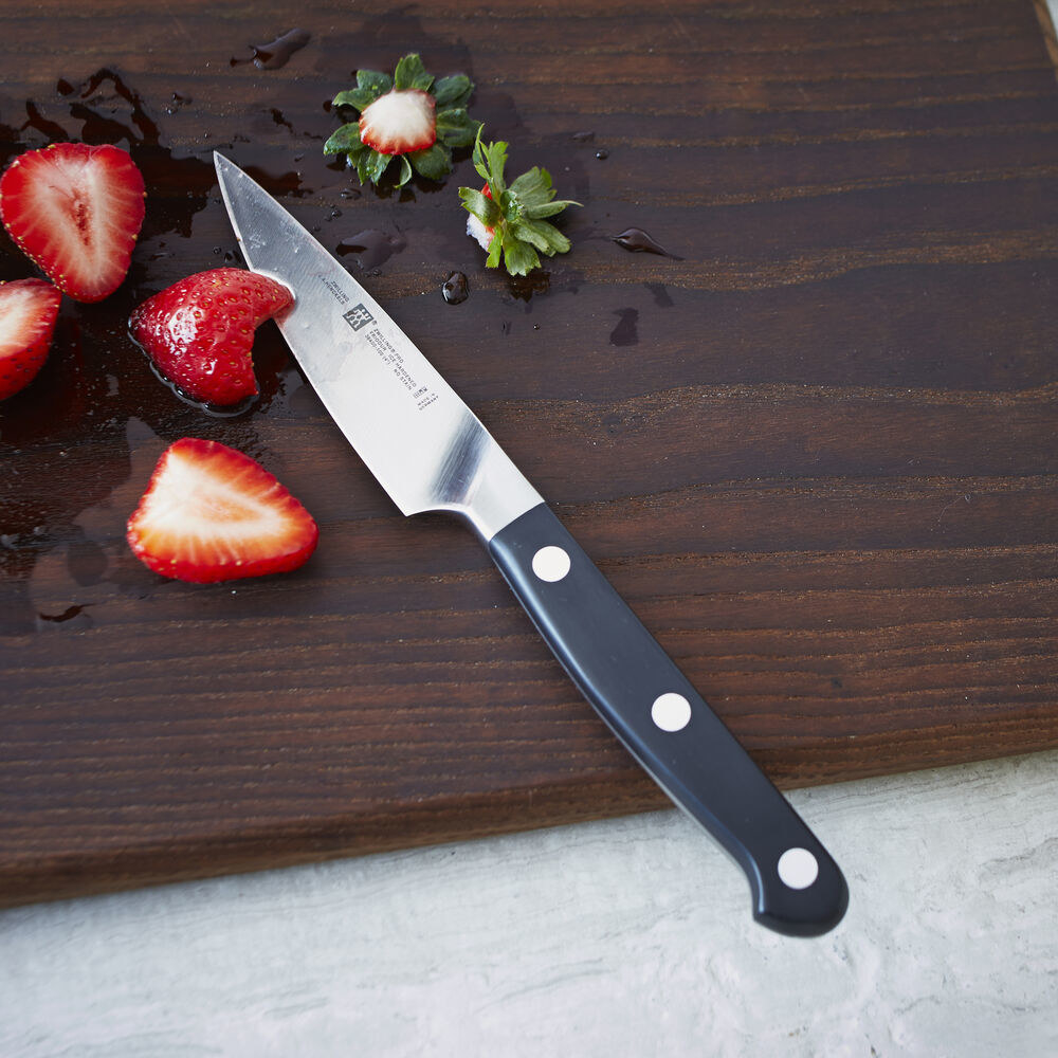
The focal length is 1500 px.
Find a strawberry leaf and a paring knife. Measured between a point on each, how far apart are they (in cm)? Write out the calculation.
Strawberry leaf: pixel (514, 211), depth: about 34.2 cm
Paring knife: pixel (531, 562), depth: about 31.4 cm
Gap in the image plane: about 7.9 cm
Depth gap = 34.2 - 31.4 = 2.8 cm
Distance = sqrt(gap in the image plane^2 + depth gap^2) = sqrt(7.9^2 + 2.8^2) = 8.4 cm
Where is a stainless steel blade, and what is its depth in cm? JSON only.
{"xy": [376, 376], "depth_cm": 32.9}
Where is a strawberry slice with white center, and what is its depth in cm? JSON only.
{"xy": [218, 517], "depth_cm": 31.2}
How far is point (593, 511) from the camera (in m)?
0.334
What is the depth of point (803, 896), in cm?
29.2
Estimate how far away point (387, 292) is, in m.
0.346
